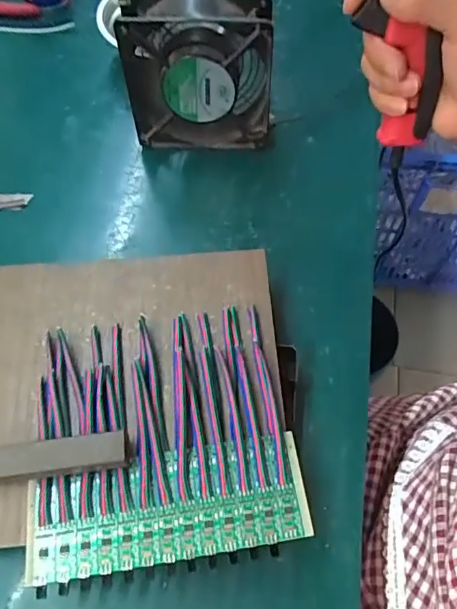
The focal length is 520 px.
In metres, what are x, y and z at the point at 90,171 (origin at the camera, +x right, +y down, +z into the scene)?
(-0.126, -0.121, 0.498)

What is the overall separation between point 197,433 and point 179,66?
11.47 inches

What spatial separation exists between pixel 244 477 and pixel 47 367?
15.1 centimetres

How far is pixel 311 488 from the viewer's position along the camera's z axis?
0.336 metres

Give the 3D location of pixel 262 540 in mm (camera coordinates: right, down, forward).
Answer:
(20, 138, 294)

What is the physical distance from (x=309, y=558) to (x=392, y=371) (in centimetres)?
86.5

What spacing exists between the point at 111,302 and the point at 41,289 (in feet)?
0.177

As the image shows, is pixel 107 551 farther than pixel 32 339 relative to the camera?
No

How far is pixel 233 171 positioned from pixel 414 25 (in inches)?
8.25

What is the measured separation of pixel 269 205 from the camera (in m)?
0.475

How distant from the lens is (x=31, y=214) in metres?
0.468

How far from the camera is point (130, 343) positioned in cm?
36.8

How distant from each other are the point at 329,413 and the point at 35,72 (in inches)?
17.98

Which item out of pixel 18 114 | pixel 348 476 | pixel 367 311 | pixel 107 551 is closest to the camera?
pixel 107 551

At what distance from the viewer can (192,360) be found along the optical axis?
355 mm

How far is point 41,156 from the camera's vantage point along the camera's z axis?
0.508 m

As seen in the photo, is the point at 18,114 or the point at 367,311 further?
the point at 18,114

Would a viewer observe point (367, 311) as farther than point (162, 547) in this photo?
Yes

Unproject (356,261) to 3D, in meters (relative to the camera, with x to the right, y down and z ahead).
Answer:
(0.113, -0.037, 0.459)

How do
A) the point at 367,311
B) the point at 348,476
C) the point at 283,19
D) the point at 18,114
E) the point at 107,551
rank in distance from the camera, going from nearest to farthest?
the point at 107,551 → the point at 348,476 → the point at 367,311 → the point at 18,114 → the point at 283,19

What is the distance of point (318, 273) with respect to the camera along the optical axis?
44.4 cm

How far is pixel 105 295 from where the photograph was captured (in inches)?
15.30

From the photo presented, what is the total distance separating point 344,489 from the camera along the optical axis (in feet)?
1.113
